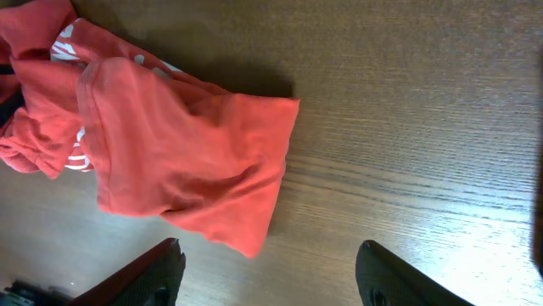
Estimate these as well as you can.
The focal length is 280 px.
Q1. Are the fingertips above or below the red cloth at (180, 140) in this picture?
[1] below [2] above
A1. 1

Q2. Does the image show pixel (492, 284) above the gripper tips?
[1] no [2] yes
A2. 1

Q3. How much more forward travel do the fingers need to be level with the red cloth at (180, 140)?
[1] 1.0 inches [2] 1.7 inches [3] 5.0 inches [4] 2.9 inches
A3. 3

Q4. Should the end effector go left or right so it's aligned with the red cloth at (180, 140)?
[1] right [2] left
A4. 2

